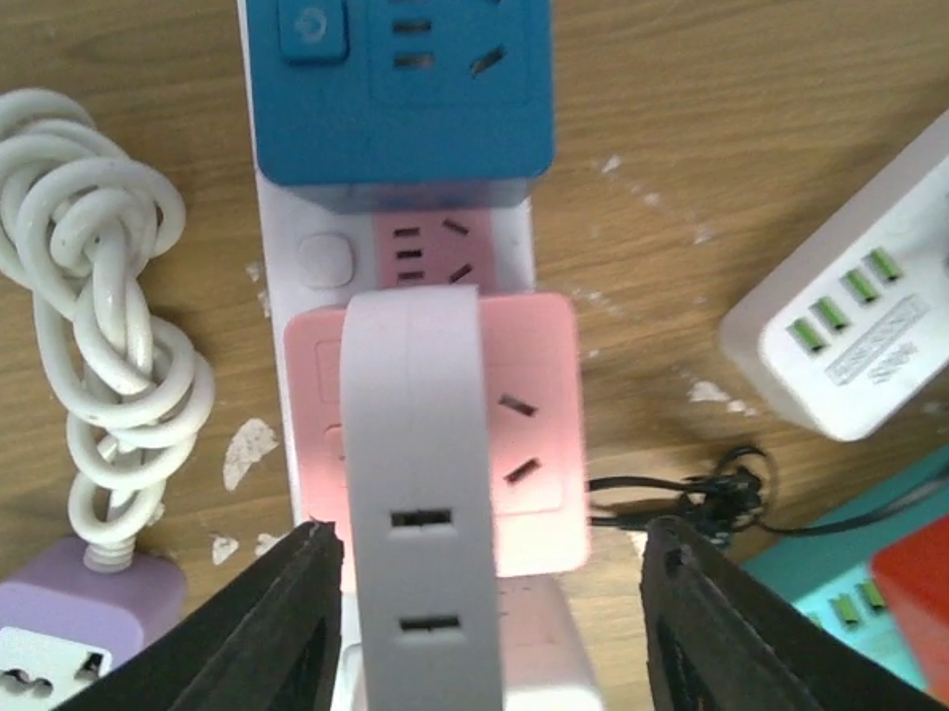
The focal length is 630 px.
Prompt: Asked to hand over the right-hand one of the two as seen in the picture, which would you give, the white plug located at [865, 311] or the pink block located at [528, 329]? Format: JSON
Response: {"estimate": "the white plug"}

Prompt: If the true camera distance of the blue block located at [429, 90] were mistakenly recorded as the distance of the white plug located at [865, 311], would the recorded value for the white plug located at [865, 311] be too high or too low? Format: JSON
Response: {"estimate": "too low"}

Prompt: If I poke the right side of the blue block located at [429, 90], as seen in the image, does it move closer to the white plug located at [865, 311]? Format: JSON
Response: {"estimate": "no"}

